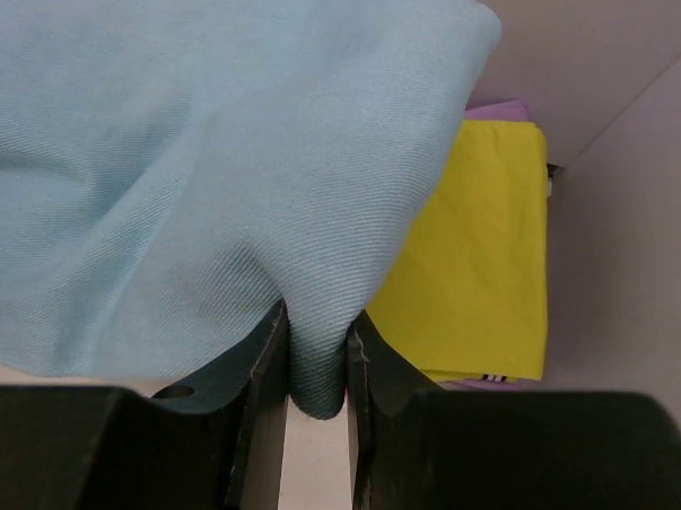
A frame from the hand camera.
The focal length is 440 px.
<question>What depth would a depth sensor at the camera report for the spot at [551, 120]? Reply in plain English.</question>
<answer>The distance between the camera and the spot at [551, 120] comes out to 42.2 centimeters.</answer>
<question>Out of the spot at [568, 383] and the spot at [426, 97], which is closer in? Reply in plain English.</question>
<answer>Of the spot at [568, 383] and the spot at [426, 97], the lower depth value goes to the spot at [426, 97].</answer>
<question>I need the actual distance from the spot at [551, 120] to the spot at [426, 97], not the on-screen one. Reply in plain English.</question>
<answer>As the crow flies, the spot at [551, 120] to the spot at [426, 97] is 33.2 centimeters.</answer>
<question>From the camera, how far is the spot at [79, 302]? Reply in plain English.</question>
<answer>The distance from the camera to the spot at [79, 302] is 19.7 centimeters.</answer>
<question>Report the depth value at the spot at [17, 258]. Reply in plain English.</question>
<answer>The distance from the camera to the spot at [17, 258] is 20.2 centimeters.</answer>
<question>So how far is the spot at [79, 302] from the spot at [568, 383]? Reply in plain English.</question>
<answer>The real-world distance between the spot at [79, 302] and the spot at [568, 383] is approximately 35.5 centimeters.</answer>
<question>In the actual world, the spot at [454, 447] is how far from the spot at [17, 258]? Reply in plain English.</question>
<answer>The actual distance between the spot at [454, 447] and the spot at [17, 258] is close to 23.3 centimeters.</answer>
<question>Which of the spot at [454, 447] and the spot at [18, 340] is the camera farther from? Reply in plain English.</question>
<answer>Of the spot at [454, 447] and the spot at [18, 340], the more remote from the camera is the spot at [18, 340].</answer>
